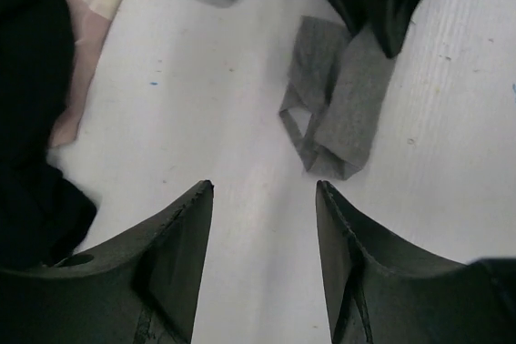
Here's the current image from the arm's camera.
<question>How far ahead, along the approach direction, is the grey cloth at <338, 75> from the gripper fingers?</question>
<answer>About 10.0 cm</answer>
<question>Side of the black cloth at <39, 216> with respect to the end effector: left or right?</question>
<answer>Left</answer>
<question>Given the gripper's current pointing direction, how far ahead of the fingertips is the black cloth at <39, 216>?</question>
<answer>About 5.2 cm</answer>
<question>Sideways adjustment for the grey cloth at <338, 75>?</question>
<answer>Right: 4.4 cm</answer>
